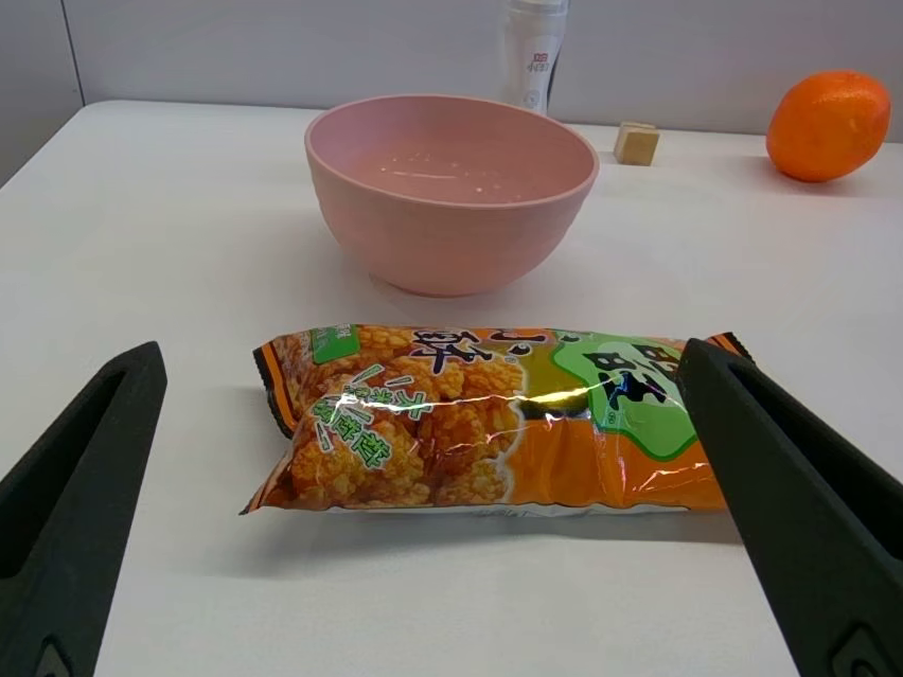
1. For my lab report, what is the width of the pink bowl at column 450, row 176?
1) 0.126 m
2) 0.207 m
1)
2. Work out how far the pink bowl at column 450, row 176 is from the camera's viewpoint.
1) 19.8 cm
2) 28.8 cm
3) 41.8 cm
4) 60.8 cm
3)
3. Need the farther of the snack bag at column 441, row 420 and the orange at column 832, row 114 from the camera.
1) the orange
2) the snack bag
1)
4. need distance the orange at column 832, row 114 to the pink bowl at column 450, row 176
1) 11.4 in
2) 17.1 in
1)
